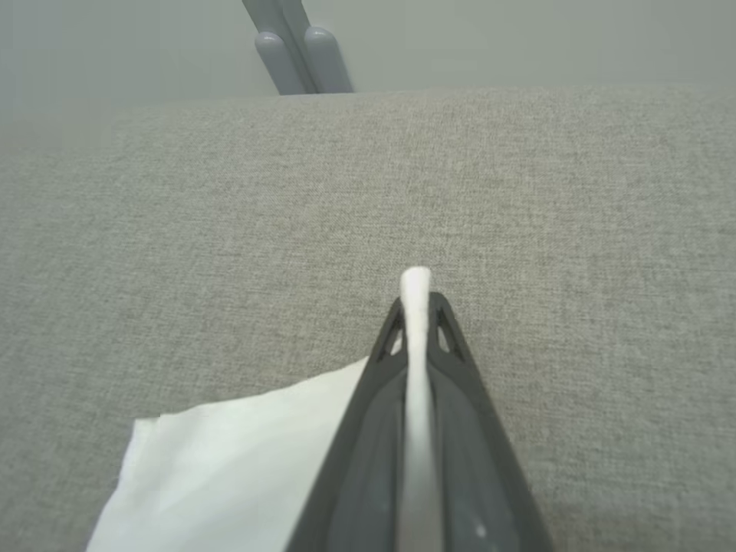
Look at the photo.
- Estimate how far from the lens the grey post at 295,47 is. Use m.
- 0.486 m.
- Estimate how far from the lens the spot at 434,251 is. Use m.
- 0.143 m.
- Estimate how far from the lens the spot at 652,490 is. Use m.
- 0.093 m.
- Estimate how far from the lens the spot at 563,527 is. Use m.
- 0.095 m.
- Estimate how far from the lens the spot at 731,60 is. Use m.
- 0.351 m.
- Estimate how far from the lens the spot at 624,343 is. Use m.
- 0.112 m.
